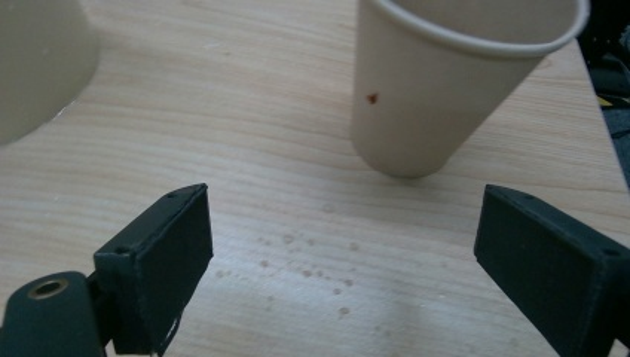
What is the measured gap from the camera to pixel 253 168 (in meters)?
0.161

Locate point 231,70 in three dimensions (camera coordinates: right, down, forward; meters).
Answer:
(-0.051, -0.065, 0.196)

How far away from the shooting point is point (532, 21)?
12.1 centimetres

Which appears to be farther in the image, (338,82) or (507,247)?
(338,82)

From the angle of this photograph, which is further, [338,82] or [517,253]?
[338,82]

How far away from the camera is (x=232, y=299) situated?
0.129 meters

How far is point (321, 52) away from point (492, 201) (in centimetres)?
15.5

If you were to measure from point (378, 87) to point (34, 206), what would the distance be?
161 mm

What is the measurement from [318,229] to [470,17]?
0.120 m

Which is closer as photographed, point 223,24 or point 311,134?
point 311,134

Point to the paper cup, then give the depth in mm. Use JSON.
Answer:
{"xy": [452, 89], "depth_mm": 102}

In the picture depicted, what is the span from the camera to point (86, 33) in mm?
190

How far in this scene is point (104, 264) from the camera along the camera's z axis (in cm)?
5.9

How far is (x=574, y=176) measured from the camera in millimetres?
164

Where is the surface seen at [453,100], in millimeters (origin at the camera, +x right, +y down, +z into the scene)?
(46, -26, 106)

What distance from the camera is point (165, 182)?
0.155 meters

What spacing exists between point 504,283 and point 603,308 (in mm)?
24

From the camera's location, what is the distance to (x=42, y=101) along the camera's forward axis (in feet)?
0.540
